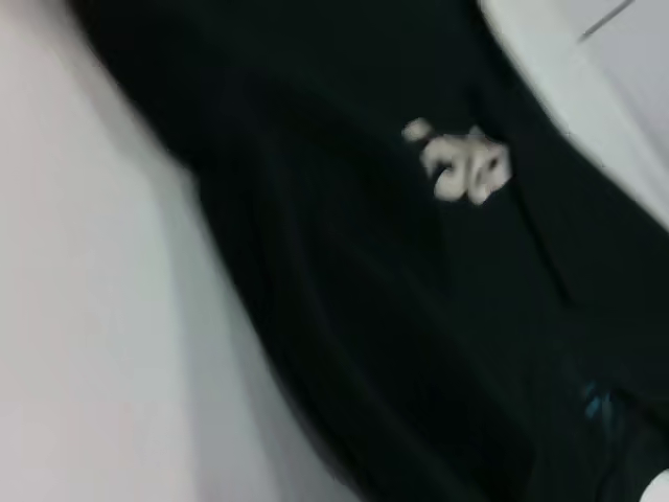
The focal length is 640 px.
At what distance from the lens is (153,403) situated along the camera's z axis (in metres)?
0.175

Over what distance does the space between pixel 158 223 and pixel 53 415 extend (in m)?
0.073

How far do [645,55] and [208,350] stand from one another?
824 mm

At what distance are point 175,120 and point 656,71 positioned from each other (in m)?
0.781

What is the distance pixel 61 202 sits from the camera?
7.40 inches

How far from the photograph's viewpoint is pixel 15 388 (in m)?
0.153

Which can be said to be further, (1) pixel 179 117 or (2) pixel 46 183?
(1) pixel 179 117

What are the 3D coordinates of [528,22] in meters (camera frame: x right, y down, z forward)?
(0.211, -0.245, 0.677)

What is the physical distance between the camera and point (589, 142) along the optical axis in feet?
2.003

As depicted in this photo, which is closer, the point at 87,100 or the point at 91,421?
the point at 91,421

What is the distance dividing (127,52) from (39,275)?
101 millimetres

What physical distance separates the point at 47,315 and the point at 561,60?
25.92 inches

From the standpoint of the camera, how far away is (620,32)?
0.838 m

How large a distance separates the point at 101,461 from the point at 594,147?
568 millimetres

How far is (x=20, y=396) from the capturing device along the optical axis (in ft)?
0.503

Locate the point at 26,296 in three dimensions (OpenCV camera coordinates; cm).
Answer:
(-7.8, 1.1, 16.7)

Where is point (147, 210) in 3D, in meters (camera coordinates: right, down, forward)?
(-0.059, -0.014, 0.208)

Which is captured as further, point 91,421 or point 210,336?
point 210,336

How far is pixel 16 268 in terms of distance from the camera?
16.9 centimetres

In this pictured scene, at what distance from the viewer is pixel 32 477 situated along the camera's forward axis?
14.6 centimetres

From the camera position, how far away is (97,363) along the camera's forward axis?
0.559 feet
